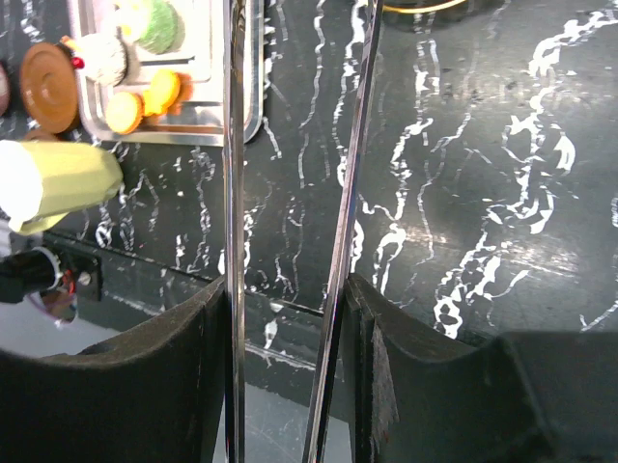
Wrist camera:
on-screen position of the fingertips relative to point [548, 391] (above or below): above
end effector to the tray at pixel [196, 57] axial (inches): 12.7
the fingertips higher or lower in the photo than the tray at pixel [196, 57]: lower
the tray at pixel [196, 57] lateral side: left
